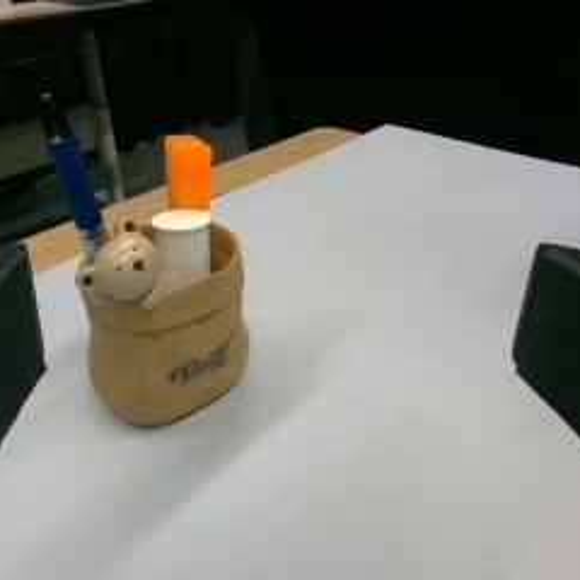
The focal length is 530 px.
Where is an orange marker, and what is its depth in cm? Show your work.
Position in the image: (187, 151)
Edges: (167, 172), (209, 172)
Span in pixels = 209 - 167 = 42 px
Real span ≈ 1.9 cm
Depth = focal length * real span / span in pixels = 530 * 1.9 / 42 = 24.0 cm
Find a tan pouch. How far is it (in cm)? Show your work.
Position in the image: (170, 351)
Edges: (91, 377), (240, 297)
Span in pixels = sqrt((240 - 91)^2 + (377 - 297)^2) = 169 px
Real span ≈ 8.3 cm
Depth = focal length * real span / span in pixels = 530 * 8.3 / 169 = 26.0 cm
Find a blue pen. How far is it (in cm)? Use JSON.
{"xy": [64, 143], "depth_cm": 19.2}
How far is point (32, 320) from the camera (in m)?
0.092
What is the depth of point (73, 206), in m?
0.212
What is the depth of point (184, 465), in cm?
24.4
